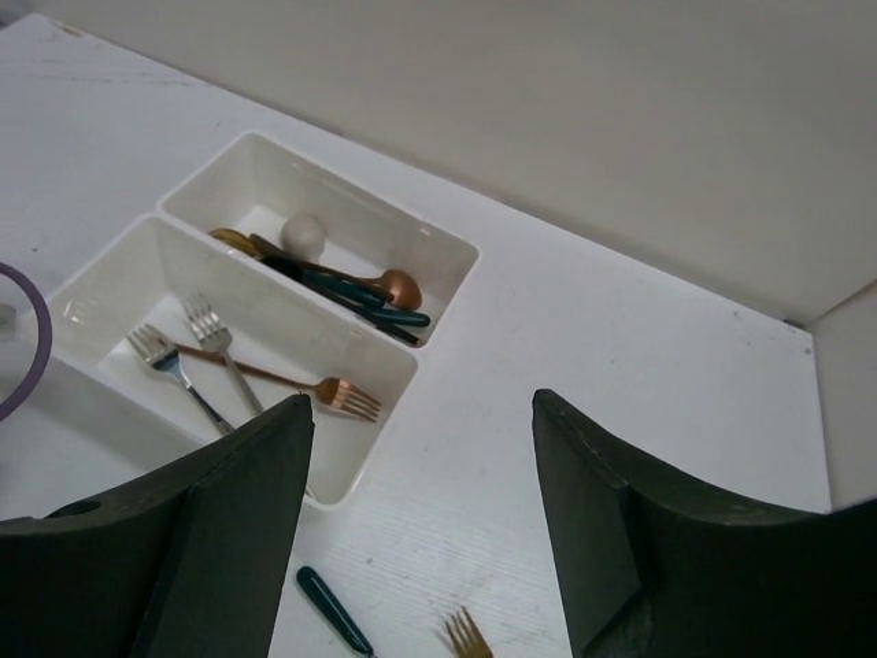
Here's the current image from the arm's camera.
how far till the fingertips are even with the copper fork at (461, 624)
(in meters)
0.015 m
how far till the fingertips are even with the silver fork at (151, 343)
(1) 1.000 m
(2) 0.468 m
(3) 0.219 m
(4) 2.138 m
(3) 0.219 m
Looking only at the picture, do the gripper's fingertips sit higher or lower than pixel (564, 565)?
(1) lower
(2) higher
(2) higher
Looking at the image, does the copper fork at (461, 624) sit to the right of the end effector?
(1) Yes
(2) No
(1) Yes
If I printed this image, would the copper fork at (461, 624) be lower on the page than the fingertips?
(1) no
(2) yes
(2) yes
